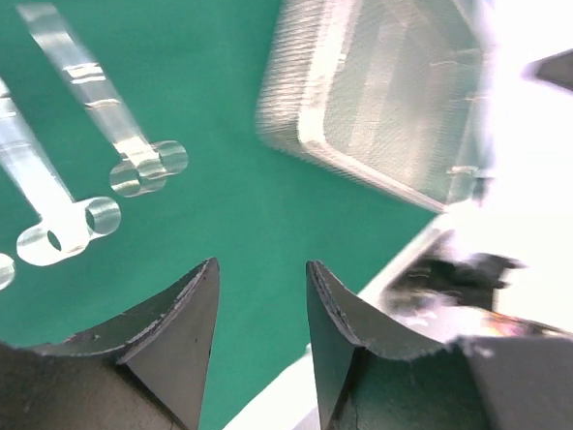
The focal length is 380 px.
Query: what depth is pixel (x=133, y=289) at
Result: 30.7 centimetres
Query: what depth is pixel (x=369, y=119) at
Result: 49.2 centimetres
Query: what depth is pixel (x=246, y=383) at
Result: 42.8 centimetres
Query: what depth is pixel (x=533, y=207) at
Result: 79.3 centimetres
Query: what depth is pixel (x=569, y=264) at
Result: 79.4 centimetres
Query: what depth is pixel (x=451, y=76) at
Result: 56.9 centimetres
